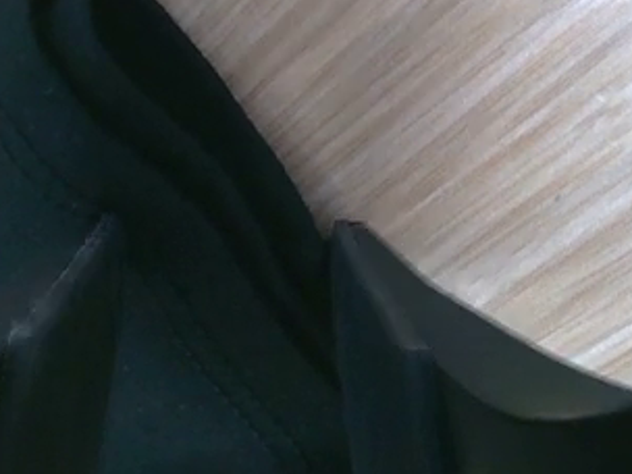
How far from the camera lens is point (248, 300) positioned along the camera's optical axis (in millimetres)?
159

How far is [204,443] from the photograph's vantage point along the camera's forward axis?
177mm

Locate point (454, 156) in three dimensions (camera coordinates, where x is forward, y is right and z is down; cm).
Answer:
(14.5, 2.4, -1.4)

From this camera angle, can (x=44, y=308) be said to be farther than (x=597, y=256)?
No

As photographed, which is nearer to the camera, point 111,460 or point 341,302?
point 341,302

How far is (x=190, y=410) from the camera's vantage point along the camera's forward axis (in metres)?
0.17

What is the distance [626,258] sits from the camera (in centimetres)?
14.8

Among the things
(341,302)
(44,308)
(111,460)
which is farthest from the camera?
(111,460)

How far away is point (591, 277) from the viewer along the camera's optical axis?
151 millimetres

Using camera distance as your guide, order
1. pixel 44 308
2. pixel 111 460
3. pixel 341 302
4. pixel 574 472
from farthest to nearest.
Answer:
pixel 111 460
pixel 341 302
pixel 44 308
pixel 574 472

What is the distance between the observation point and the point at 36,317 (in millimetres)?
95

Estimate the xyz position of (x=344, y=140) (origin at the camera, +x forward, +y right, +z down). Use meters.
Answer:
(0.146, 0.005, -0.018)

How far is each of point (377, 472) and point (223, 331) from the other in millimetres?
63

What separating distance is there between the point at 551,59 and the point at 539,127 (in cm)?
1.2

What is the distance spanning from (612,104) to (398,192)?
0.04m

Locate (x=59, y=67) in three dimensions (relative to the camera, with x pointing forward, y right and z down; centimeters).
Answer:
(14.2, -4.7, -3.1)

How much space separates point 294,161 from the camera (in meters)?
0.15

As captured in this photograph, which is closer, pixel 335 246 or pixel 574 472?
pixel 574 472

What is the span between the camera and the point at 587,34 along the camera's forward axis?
132 mm

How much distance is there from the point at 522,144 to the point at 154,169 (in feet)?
0.21

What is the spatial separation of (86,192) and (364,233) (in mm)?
54

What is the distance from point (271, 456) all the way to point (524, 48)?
9.6cm

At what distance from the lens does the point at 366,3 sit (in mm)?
135
